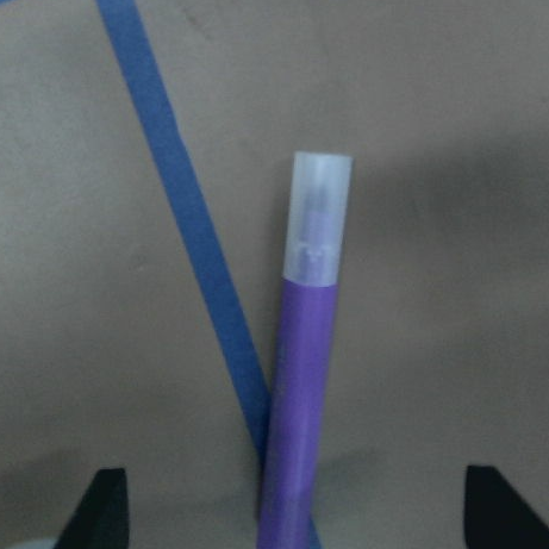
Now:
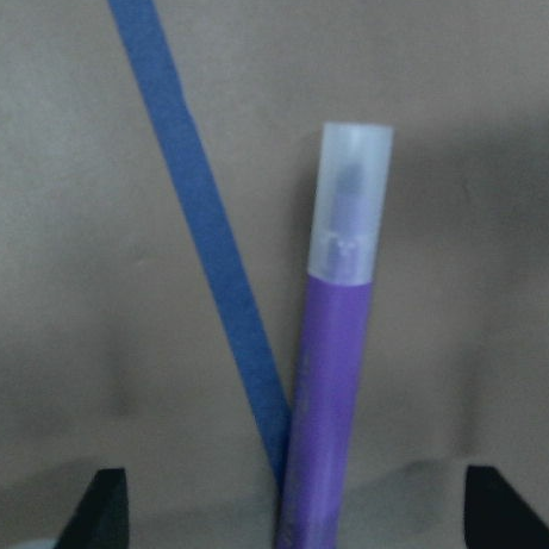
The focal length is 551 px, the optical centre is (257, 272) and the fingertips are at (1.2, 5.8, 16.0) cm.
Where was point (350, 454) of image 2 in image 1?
[323, 435]
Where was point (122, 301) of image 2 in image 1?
[124, 302]
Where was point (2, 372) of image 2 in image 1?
[19, 364]
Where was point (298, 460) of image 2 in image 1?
[277, 439]
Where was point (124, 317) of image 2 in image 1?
[126, 316]
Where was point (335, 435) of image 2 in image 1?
[309, 417]
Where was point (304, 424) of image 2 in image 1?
[282, 407]
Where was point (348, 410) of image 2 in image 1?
[320, 395]
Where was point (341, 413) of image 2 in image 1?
[314, 398]
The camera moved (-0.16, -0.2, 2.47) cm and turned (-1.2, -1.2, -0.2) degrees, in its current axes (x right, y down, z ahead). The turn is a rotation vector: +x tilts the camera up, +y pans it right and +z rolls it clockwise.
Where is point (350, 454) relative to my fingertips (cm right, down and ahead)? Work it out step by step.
Match in image 1: (323, 435)
Lens distortion: small
With the camera's turn undone = (323, 435) rotated by (1.2, 1.2, 0.2) degrees = (334, 423)
Shift in y = 423 − 454 = -31 px
Pixels from centre = 423 − 272 = 151 px
Depth = (focal length × move down − pixels from centre × move ahead) ÷ shift = (551 × (-0.2) − 151 × 2.47) ÷ (-31) = (-110.2 − 372.97) ÷ (-31) = -483.17 ÷ (-31) = 15.6 cm
Right of the camera = (x − centre x) × depth ÷ focal length = (350 − 257) × 15.6 ÷ 551 = 2.6 cm
Down from the camera = (y − centre y) × depth ÷ focal length = (454 − 272) × 15.6 ÷ 551 = 5.2 cm
Offset = (right, down, depth) − fingertips = (2.6, 5.2, 15.6) − (1.2, 5.8, 16.0) = (1.4, -0.6, -0.4) cm
Between the fingers? yes
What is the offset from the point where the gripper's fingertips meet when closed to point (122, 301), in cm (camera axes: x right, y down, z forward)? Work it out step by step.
Match in image 1: (124, 302)
Lens distortion: small
With the camera's turn undone = (124, 302) rotated by (1.2, 1.2, 0.2) degrees = (136, 290)
Shift in x = 136 − 122 = 14 px
Pixels from centre = 136 − 257 = -121 px
Depth = (focal length × move right − pixels from centre × move ahead) ÷ shift = (551 × (-0.16) − (-121) × 2.47) ÷ 14 = (-88.16 − (-298.87)) ÷ 14 = 210.71 ÷ 14 = 15.1 cm
Right of the camera = (x − centre x) × depth ÷ focal length = (122 − 257) × 15.1 ÷ 551 = -3.7 cm
Down from the camera = (y − centre y) × depth ÷ focal length = (301 − 272) × 15.1 ÷ 551 = 0.8 cm
Offset = (right, down, depth) − fingertips = (-3.7, 0.8, 15.1) − (1.2, 5.8, 16.0) = (-4.9, -5.0, -0.9) cm
Between the fingers? no
